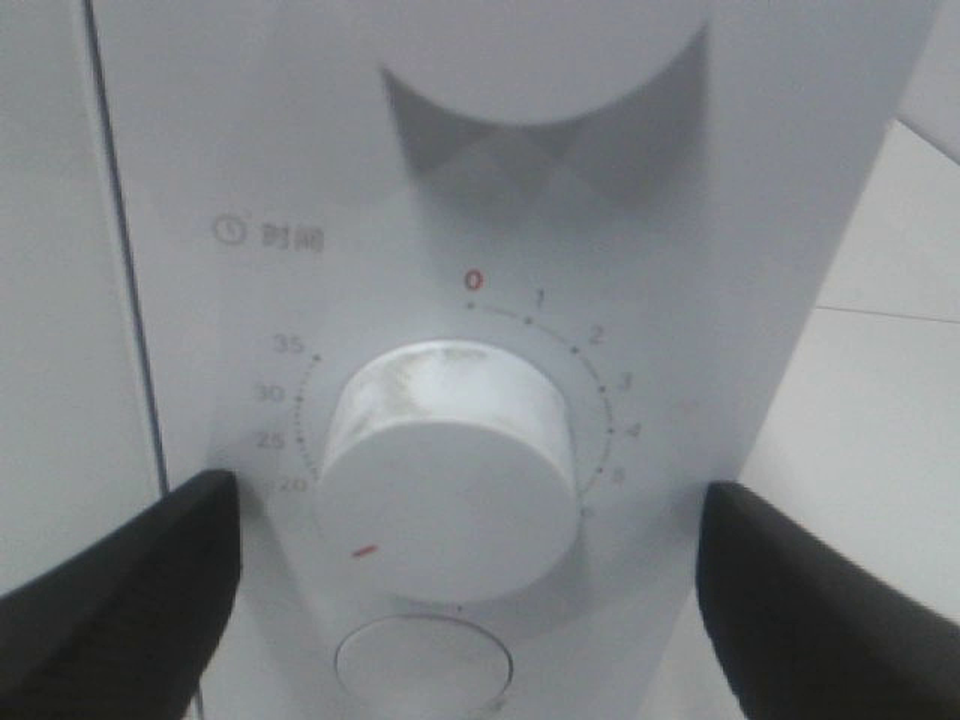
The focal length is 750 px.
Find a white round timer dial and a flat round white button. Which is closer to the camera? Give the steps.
White round timer dial: pixel (447, 482), depth ≈ 9.8 cm
Flat round white button: pixel (422, 660), depth ≈ 14.6 cm
Comparison: 9.8 < 14.6
Answer: white round timer dial
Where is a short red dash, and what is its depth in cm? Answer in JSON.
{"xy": [360, 551], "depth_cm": 10.5}
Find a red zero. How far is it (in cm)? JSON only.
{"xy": [473, 279], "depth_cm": 9.9}
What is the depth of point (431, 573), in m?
0.108
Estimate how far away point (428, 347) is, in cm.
10.3
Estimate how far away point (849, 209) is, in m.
0.095
